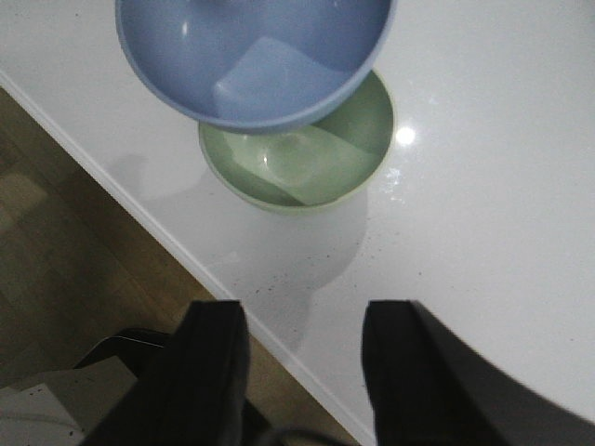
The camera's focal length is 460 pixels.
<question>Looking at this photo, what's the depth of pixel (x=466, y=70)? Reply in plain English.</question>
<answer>Its depth is about 0.399 meters.</answer>
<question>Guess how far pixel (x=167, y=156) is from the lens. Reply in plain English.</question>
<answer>Roughly 0.374 meters.</answer>
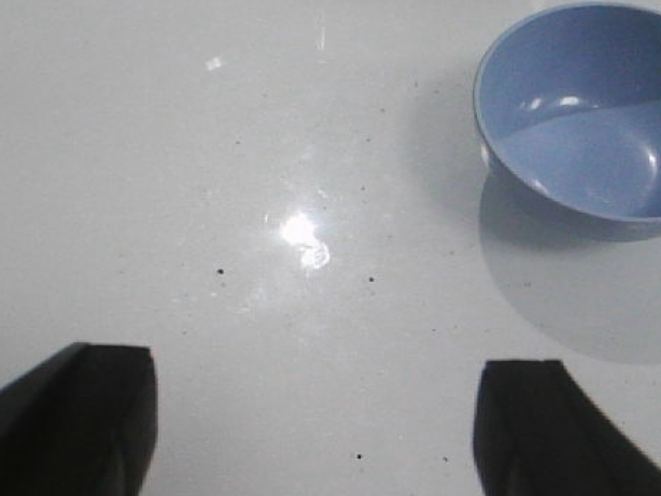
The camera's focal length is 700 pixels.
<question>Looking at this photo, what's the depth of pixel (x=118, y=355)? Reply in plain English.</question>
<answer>Its depth is about 0.108 meters.</answer>
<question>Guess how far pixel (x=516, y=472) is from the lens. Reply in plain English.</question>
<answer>Roughly 0.090 meters.</answer>
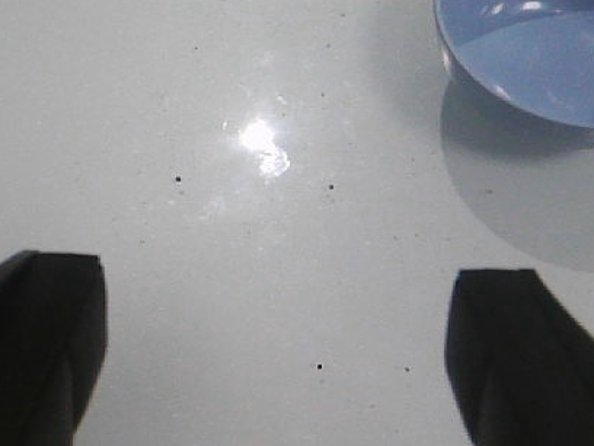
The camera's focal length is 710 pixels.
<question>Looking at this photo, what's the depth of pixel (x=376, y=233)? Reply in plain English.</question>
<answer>Its depth is about 0.347 meters.</answer>
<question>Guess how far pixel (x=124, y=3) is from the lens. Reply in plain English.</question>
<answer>Roughly 0.412 meters.</answer>
